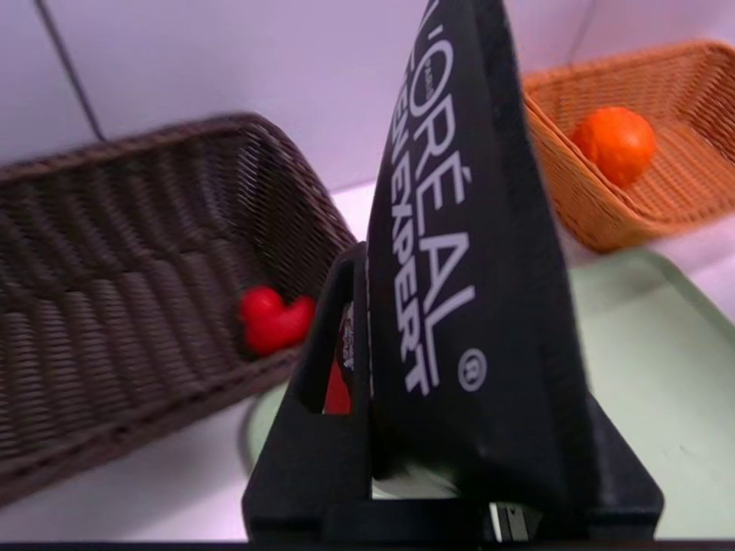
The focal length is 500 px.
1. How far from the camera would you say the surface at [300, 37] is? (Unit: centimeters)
32.7
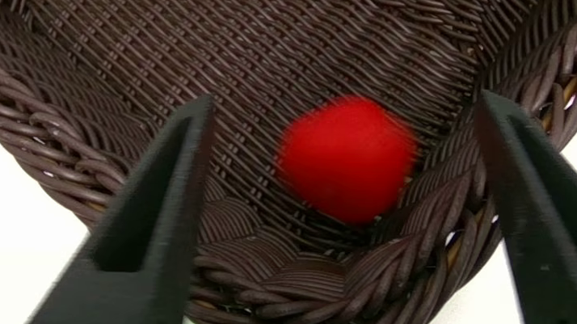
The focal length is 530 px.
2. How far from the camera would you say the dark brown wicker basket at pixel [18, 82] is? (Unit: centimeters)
15.7
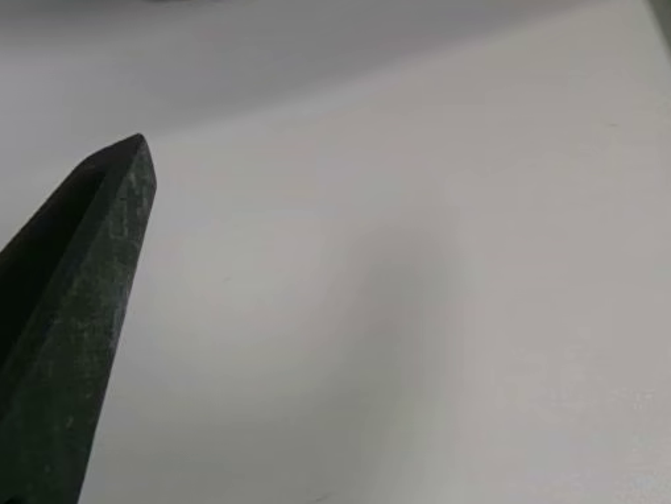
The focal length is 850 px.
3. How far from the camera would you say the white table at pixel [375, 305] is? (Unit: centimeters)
25.3
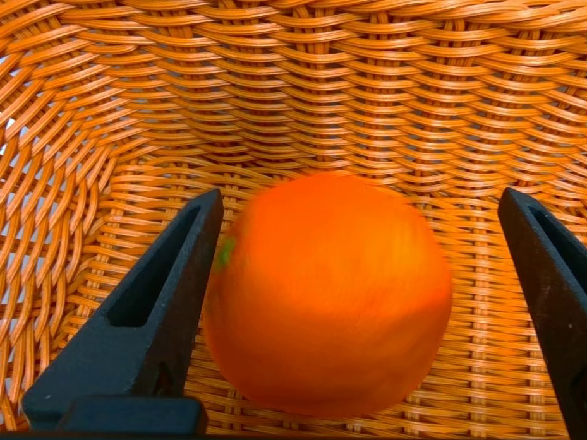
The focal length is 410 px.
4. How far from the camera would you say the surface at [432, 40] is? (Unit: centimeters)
13.2
